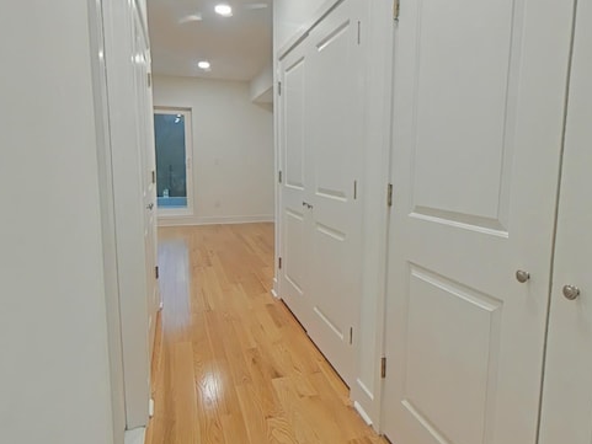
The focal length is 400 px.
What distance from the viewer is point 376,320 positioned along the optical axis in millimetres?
1762

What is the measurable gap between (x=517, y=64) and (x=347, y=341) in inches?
60.2

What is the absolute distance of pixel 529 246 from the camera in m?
0.97

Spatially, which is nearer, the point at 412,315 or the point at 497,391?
the point at 497,391

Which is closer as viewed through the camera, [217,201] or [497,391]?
[497,391]

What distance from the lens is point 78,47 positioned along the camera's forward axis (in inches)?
32.1

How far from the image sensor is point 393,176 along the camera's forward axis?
157 cm

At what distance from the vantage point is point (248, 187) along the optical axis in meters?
7.67

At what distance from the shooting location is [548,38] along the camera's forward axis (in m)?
0.90

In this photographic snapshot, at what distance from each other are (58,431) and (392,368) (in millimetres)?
1279

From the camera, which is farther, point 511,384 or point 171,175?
point 171,175

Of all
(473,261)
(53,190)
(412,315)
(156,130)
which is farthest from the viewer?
(156,130)

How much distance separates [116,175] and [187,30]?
139 inches

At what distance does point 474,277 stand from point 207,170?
6700 millimetres

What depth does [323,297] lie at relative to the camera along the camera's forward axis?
8.07 feet

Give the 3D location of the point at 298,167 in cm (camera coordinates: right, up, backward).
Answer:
(2, 39, -287)

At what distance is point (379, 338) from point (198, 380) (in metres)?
1.09

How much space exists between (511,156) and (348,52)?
117cm

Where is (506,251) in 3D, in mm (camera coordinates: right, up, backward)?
(569, -79, -1050)

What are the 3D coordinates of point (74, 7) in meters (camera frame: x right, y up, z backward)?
(-0.42, 0.41, -0.79)

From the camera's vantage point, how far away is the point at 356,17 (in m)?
1.83

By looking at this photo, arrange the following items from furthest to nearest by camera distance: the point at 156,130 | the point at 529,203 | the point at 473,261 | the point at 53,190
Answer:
the point at 156,130 > the point at 473,261 > the point at 529,203 > the point at 53,190

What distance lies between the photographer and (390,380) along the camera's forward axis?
1658mm
